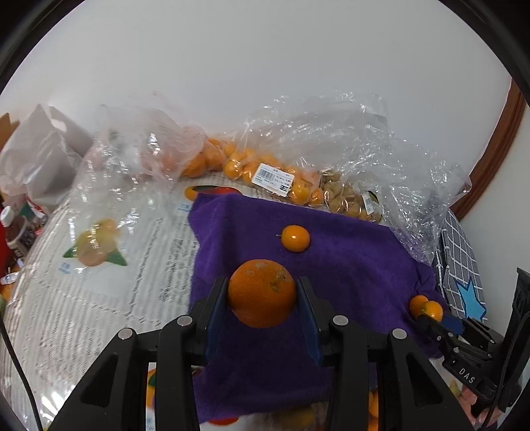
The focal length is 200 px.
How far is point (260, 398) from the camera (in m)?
0.10
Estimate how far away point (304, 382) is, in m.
0.14
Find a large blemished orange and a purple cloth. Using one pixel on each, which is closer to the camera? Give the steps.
Large blemished orange: pixel (261, 292), depth ≈ 10.3 cm
Purple cloth: pixel (347, 281), depth ≈ 23.0 cm
Comparison: 10.3 < 23.0
Closer to the camera: large blemished orange
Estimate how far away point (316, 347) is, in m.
0.07
